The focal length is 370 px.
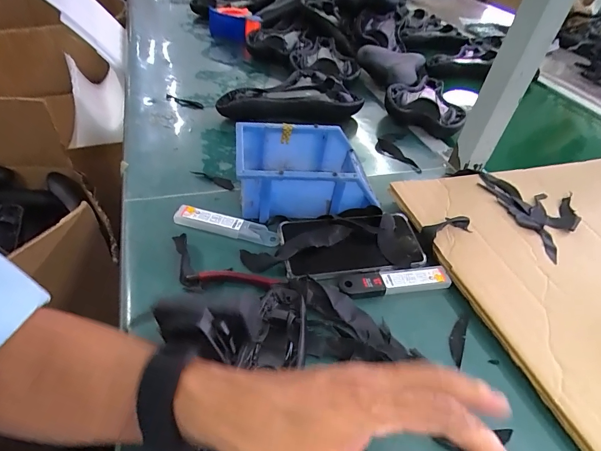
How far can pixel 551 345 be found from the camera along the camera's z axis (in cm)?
36.8

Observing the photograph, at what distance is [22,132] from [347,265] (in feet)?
2.480

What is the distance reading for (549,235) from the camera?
0.491m

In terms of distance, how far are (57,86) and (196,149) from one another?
2.084ft

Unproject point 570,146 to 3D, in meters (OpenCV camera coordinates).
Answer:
(1.185, -0.345, 1.626)

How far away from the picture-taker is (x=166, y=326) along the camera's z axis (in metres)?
0.243

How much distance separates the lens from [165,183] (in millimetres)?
497

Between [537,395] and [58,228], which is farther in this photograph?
[58,228]

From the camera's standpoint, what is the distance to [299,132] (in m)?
0.507

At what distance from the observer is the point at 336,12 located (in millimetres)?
1029

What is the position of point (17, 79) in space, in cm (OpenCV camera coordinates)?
(-71.5, -36.8, 93.5)

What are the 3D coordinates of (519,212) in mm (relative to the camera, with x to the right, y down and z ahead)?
(306, -18, 517)

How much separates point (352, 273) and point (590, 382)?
242mm

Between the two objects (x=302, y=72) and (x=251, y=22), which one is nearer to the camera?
(x=302, y=72)

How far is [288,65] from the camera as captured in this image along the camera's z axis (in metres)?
0.831

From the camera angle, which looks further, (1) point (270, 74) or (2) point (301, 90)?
(1) point (270, 74)

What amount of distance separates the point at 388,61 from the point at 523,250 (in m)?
0.535

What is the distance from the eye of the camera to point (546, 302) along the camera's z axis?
0.408 metres

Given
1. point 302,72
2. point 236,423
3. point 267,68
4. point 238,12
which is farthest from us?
point 238,12

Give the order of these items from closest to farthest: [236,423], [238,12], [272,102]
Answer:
[236,423], [272,102], [238,12]

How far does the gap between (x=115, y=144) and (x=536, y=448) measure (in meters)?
0.910

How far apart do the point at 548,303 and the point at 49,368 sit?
462mm

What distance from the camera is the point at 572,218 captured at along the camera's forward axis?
521 mm
